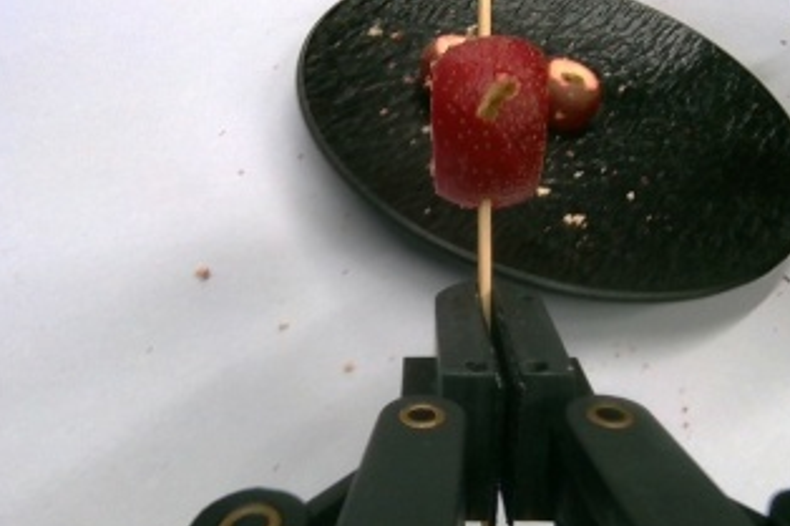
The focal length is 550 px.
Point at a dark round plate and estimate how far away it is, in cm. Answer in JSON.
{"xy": [673, 212], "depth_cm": 20.5}
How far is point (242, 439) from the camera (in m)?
0.144
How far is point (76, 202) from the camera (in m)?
0.181
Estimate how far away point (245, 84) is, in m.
0.231
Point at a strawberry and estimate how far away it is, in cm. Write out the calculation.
Location: (489, 76)
Edge pixels: (489, 39), (489, 197)
Span in the image = 197 − 39 = 158 px
True span ≈ 2.4 cm
Distance from the camera = focal length × true span ÷ span in the image = 550 × 2.4 ÷ 158 = 8.4 cm
